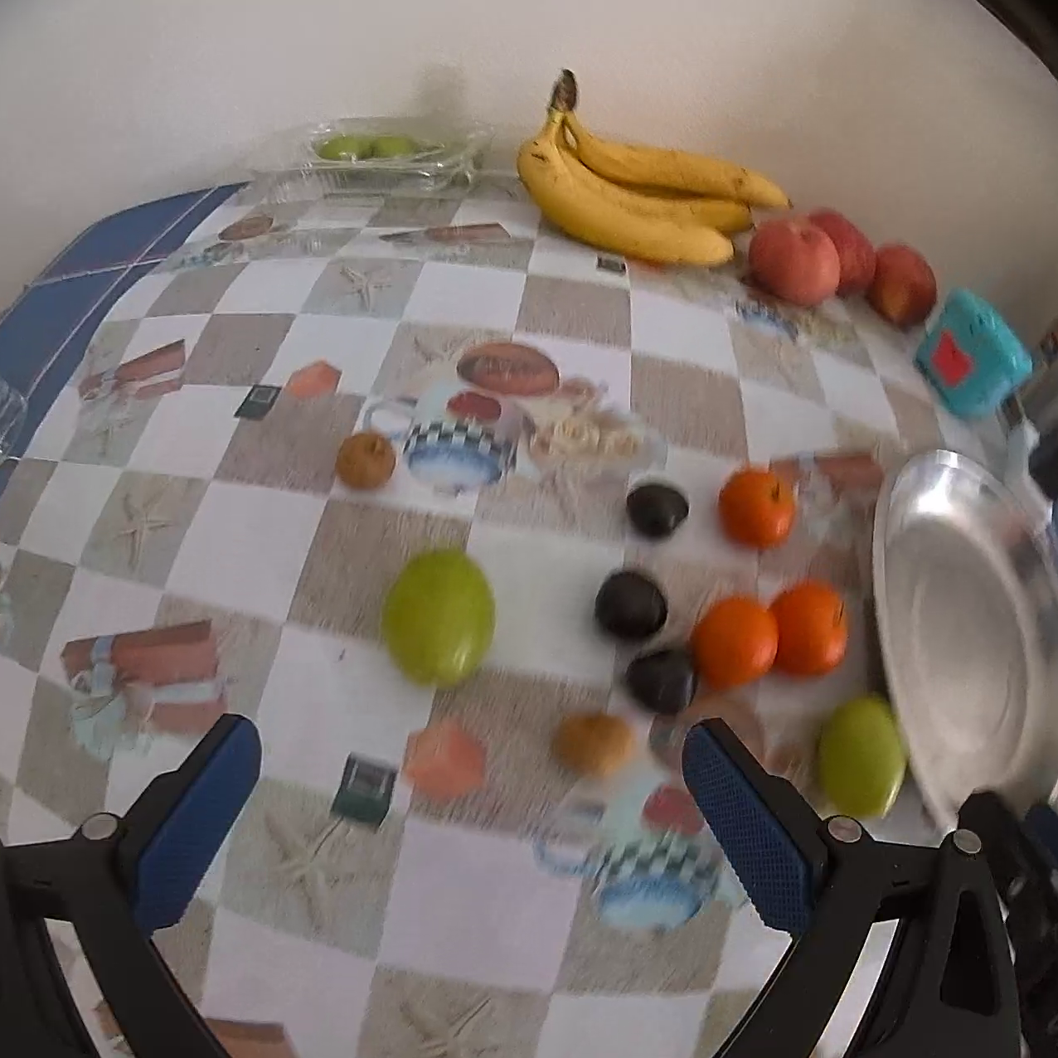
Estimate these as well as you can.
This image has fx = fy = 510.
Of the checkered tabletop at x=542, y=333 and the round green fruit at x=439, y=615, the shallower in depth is the round green fruit.
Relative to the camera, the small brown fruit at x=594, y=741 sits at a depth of 6 in.
